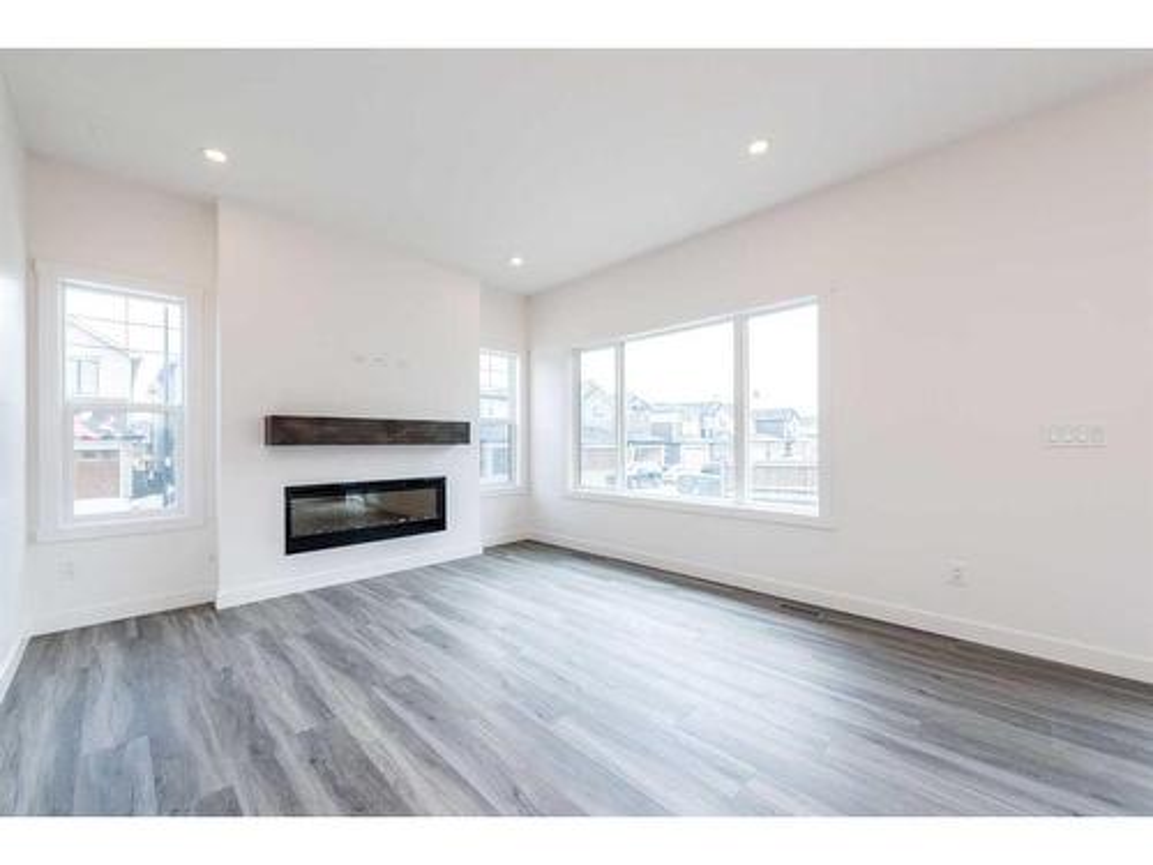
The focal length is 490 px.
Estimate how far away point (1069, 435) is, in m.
2.57
